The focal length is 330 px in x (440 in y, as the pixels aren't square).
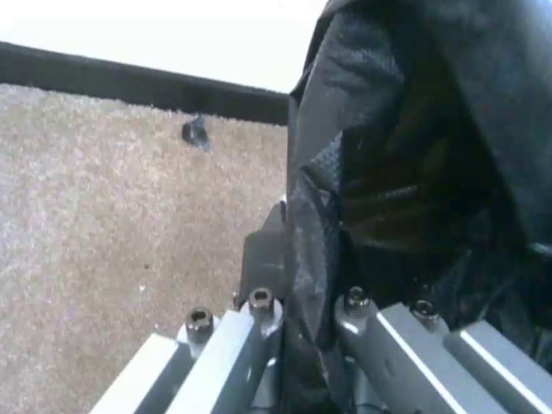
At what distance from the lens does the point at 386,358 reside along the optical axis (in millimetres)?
86

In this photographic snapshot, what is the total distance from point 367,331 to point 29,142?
1.657 ft

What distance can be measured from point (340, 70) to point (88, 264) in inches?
15.59

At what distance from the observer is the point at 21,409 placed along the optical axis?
12.93 inches

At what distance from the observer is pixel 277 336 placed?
0.324 feet

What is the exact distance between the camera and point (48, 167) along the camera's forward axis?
0.43 meters

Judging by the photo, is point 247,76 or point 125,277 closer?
point 125,277

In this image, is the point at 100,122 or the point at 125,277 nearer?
the point at 125,277

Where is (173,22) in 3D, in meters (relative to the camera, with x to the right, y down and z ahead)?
(-0.137, -0.183, 0.420)

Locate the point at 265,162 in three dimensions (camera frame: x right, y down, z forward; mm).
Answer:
(-17, -55, 538)

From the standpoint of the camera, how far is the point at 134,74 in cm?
46.5

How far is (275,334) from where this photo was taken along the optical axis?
0.10 meters

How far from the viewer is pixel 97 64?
1.467 ft

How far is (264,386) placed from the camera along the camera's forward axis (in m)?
0.10

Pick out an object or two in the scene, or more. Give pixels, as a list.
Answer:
- bag (428, 154)

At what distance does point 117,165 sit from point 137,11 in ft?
0.53

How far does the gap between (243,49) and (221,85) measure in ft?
0.20
